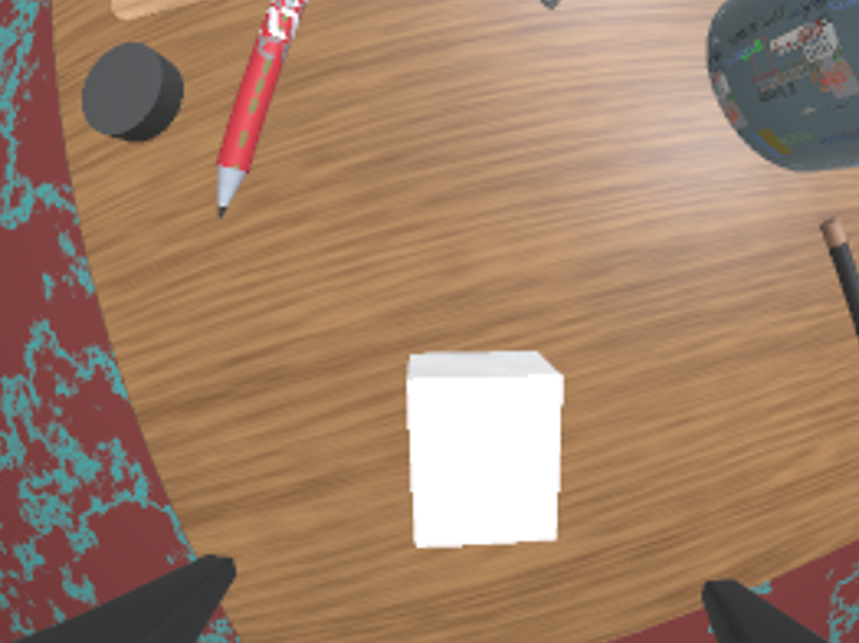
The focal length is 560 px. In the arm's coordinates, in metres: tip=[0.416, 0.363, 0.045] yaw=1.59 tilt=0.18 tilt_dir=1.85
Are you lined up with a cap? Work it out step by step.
Cap: at (132, 93)
Where the gripper would land: (448, 491)
Gap right in the image ≈ -0.097 m
Gap up in the image ≈ 0.119 m
Image right, in the arm's axes = (cos(yaw), sin(yaw)) = (cos(1.59), sin(1.59)) = (-0.019, 1.000)
Image up, in the arm's axes = (-sin(yaw), cos(yaw)) = (-1.000, -0.019)
Move = gap right · image right + gap up · image up = -0.097 · (-0.019, 1.000) + 0.119 · (-1.000, -0.019) = (-0.117, -0.099) m
Target = tip + move = (0.416, 0.363) + (-0.117, -0.099) = (0.299, 0.264) m
Distance to move = √((-0.117)² + (-0.099)²) = 0.153 m
Lined up (within 0.02 m)? 0.153 ≥ 0.02, so no
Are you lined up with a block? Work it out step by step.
Block: at (483, 447)
Where the gripper would land: (448, 491)
Gap right in the image ≈ 0.009 m
Gap up in the image ≈ 0.013 m
Image right, in the arm's axes = (cos(yaw), sin(yaw)) = (cos(1.59), sin(1.59)) = (-0.019, 1.000)
Image up, in the arm's axes = (-sin(yaw), cos(yaw)) = (-1.000, -0.019)
Move = gap right · image right + gap up · image up = 0.009 · (-0.019, 1.000) + 0.013 · (-1.000, -0.019) = (-0.013, 0.009) m
Target = tip + move = (0.416, 0.363) + (-0.013, 0.009) = (0.403, 0.372) m
Distance to move = √((-0.013)² + 0.009²) = 0.016 m
Lined up (within 0.02 m)? 0.016 < 0.02, so yes
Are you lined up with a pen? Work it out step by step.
Pen: at (857, 313)
Where the gripper would land: (448, 491)
Gap right in the image ≈ 0.160 m
Gap up in the image ≈ 0.049 m
Image right, in the arm's axes = (cos(yaw), sin(yaw)) = (cos(1.59), sin(1.59)) = (-0.019, 1.000)
Image up, in the arm's axes = (-sin(yaw), cos(yaw)) = (-1.000, -0.019)
Move = gap right · image right + gap up · image up = 0.160 · (-0.019, 1.000) + 0.049 · (-1.000, -0.019) = (-0.052, 0.159) m
Target = tip + move = (0.416, 0.363) + (-0.052, 0.159) = (0.364, 0.522) m
Distance to move = √((-0.052)² + 0.159²) = 0.167 m
Lined up (within 0.02 m)? 0.167 ≥ 0.02, so no
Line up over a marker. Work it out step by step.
Marker: at (267, 63)
Where the gripper would land: (448, 491)
Gap right in the image ≈ -0.055 m
Gap up in the image ≈ 0.124 m
Image right, in the arm's axes = (cos(yaw), sin(yaw)) = (cos(1.59), sin(1.59)) = (-0.019, 1.000)
Image up, in the arm's axes = (-sin(yaw), cos(yaw)) = (-1.000, -0.019)
Move = gap right · image right + gap up · image up = -0.055 · (-0.019, 1.000) + 0.124 · (-1.000, -0.019) = (-0.123, -0.057) m
Target = tip + move = (0.416, 0.363) + (-0.123, -0.057) = (0.293, 0.306) m
Distance to move = √((-0.123)² + (-0.057)²) = 0.136 m
Lined up before moving (within 0.02 m)? 0.136 ≥ 0.02, so no
